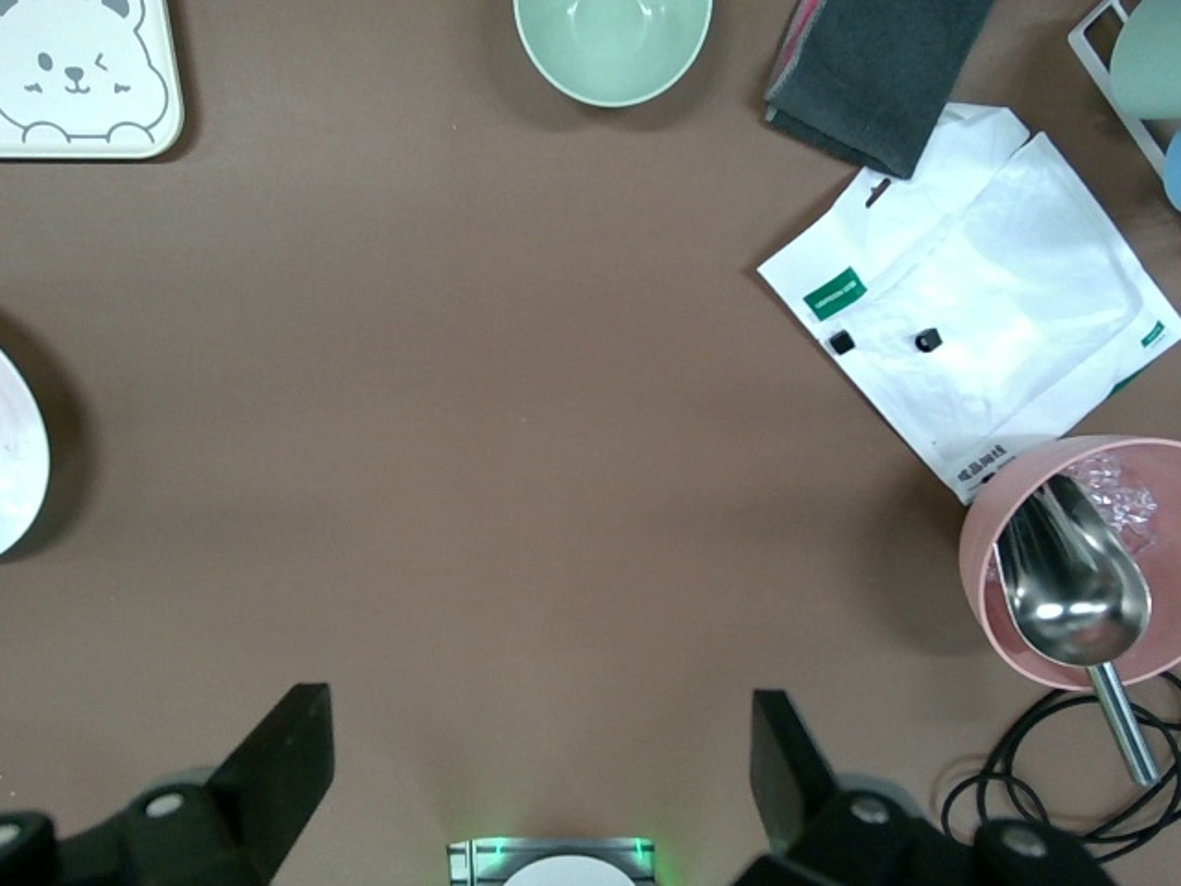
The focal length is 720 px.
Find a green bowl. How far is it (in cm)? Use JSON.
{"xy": [613, 54], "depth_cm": 47.1}
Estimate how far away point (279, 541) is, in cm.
57.6
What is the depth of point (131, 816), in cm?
10.2
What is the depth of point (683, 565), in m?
0.593
